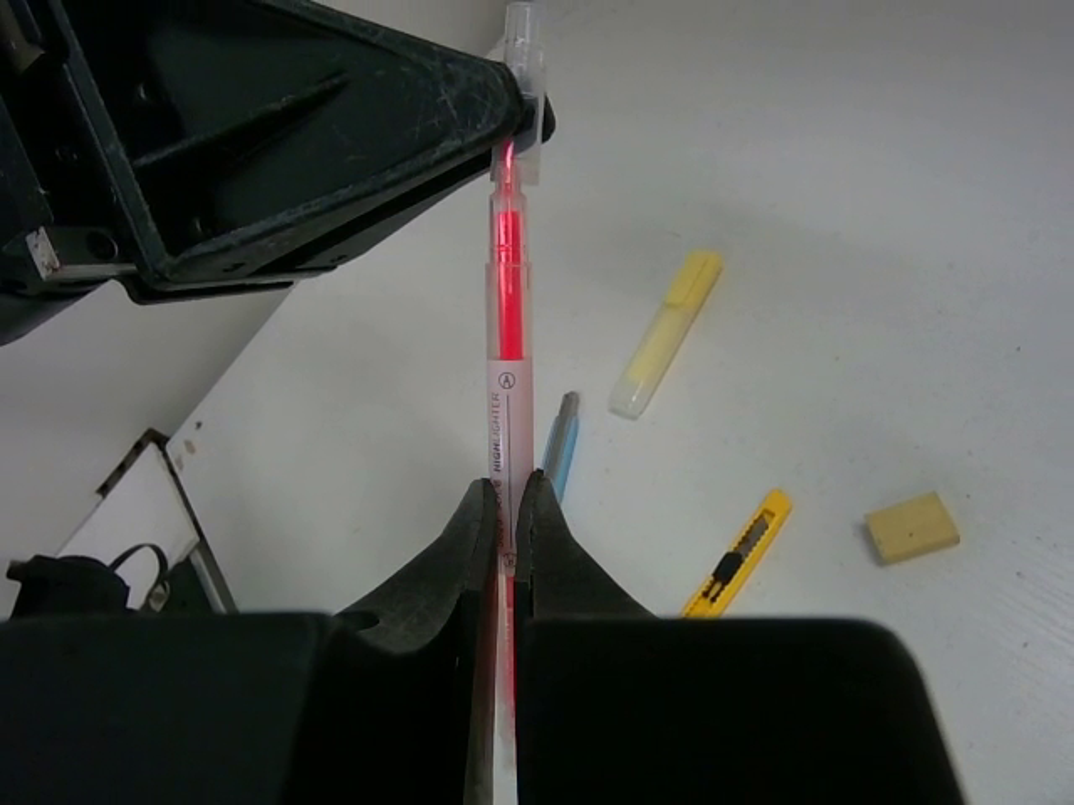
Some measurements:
How much jaw opening does the tan eraser cube at (912, 529) require? 2.3cm
Sanity check: how long is the tan eraser cube at (912, 529) really? 3.2cm
What is the distance between the tan eraser cube at (912, 529) and the pale yellow marker at (688, 294), measured point to point? 18.8cm
How far into the scene is the blue pen at (564, 428), counting from the camera? 42.5cm
